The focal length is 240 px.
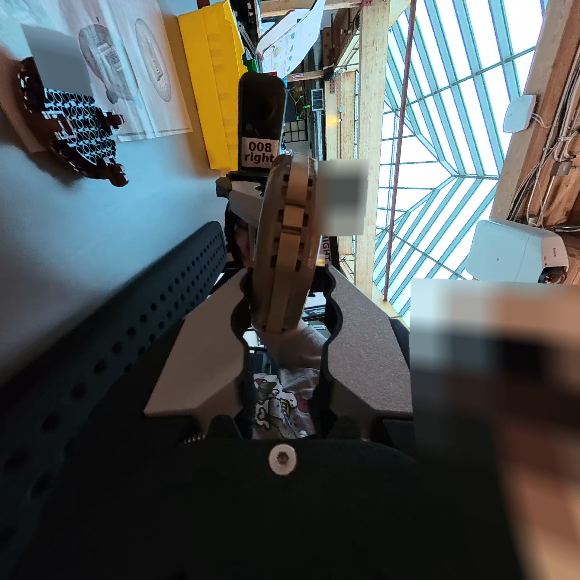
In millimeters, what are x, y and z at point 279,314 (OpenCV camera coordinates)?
(-5, 12, 121)

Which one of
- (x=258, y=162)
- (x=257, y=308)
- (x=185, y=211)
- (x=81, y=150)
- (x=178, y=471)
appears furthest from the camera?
(x=185, y=211)

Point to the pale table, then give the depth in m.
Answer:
[78, 235], 0.198 m

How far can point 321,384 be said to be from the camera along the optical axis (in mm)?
78

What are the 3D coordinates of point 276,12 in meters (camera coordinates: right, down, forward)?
(-0.250, -5.275, 4.631)

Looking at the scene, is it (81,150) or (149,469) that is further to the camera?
(81,150)

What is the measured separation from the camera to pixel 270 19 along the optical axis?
456.3cm

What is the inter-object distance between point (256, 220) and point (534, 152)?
9.739ft

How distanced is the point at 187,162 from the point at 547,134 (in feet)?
9.480

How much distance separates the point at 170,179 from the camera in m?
0.369

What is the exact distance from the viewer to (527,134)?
199.2 centimetres

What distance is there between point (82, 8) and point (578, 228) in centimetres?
328.0

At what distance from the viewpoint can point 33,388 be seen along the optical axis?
0.460 feet

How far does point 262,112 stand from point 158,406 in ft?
0.865

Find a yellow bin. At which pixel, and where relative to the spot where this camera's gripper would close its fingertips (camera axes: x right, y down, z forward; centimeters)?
(213, 94), offset (-16.0, -39.8, 36.0)

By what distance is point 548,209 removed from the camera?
7.287ft

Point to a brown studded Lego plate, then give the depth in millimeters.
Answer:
(72, 125), 171 millimeters

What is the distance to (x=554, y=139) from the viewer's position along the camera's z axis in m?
1.956

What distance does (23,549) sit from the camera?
122 millimetres

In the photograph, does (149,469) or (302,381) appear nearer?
(149,469)
